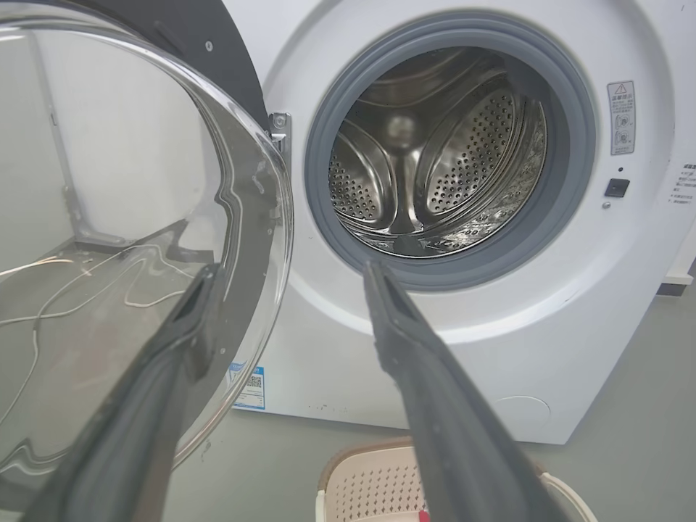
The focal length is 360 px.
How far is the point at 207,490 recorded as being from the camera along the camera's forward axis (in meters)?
0.55

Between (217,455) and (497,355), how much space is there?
489 mm

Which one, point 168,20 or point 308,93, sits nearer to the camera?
point 168,20

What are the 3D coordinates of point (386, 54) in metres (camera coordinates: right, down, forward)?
(0.042, -0.230, 0.395)

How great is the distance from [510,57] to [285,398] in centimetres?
59.8

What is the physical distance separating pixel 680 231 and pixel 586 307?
0.14m

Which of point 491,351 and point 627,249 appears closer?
point 627,249

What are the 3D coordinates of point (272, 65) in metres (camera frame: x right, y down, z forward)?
(-0.084, -0.219, 0.384)

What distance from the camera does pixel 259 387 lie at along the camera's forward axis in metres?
0.62

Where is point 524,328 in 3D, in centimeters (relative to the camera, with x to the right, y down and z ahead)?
(24.8, 9.5, 54.0)

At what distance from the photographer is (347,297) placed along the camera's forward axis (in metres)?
0.54

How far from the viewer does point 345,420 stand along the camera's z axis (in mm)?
652

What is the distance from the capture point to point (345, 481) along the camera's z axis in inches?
19.25

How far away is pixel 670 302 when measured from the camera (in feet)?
3.84

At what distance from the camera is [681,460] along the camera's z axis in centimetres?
69.5

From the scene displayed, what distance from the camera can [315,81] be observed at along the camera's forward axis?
0.41 metres

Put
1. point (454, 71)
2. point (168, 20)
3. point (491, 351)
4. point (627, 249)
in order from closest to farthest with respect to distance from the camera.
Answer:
1. point (168, 20)
2. point (627, 249)
3. point (491, 351)
4. point (454, 71)

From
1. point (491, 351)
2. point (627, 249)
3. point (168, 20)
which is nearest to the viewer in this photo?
point (168, 20)

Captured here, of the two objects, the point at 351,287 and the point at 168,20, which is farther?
the point at 351,287

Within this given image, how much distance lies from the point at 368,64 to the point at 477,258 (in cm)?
29.9

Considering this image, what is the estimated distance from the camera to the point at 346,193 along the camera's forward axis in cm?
83.7

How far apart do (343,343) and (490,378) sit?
0.779 feet

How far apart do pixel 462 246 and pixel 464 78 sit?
40.0cm
